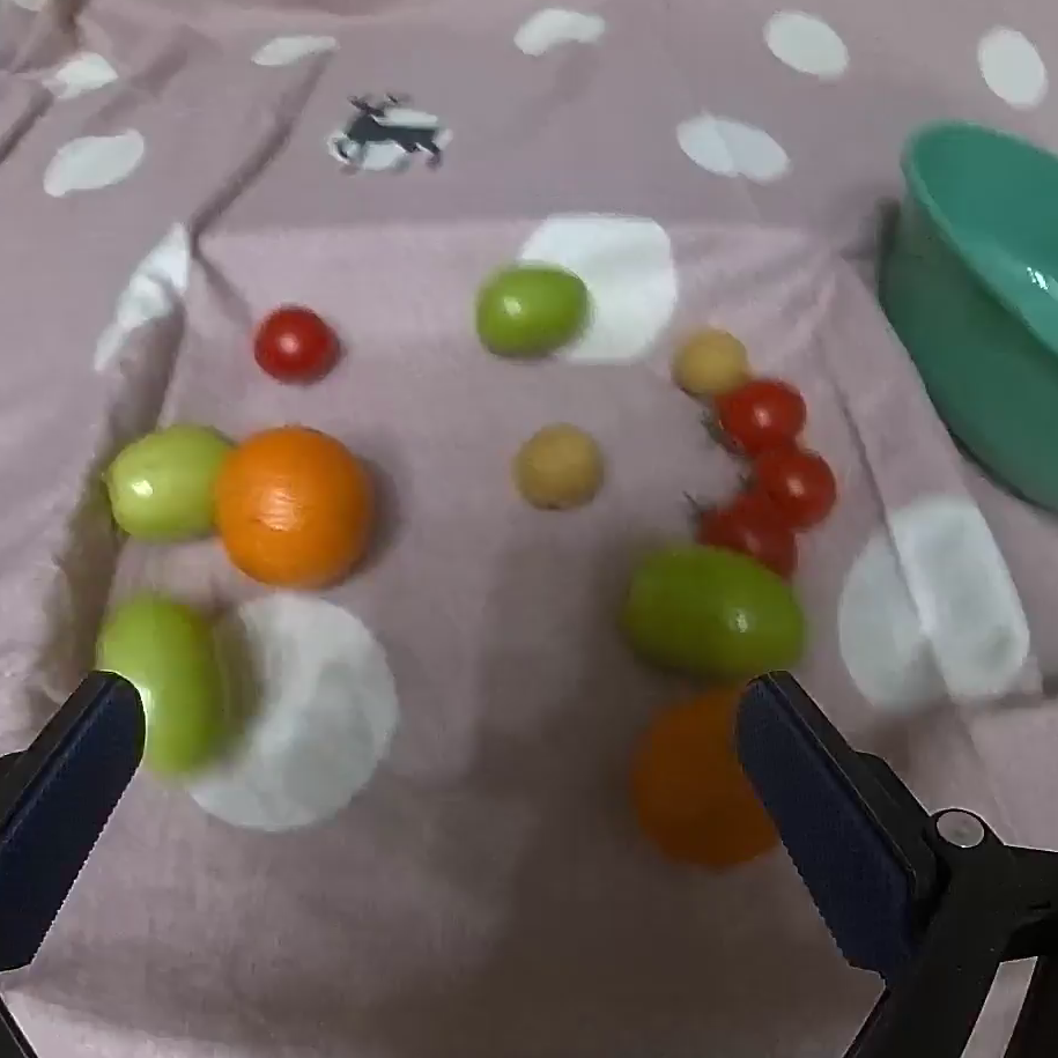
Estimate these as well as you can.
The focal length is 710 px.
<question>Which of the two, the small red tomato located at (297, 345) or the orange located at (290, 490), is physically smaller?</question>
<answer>The small red tomato</answer>
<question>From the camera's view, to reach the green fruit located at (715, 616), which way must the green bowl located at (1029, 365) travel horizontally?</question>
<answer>Left</answer>
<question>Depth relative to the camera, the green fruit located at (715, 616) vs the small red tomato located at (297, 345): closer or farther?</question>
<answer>Closer</answer>
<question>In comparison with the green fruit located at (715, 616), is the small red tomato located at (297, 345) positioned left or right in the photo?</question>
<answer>Left</answer>
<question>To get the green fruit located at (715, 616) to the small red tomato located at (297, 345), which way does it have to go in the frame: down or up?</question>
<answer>Up</answer>
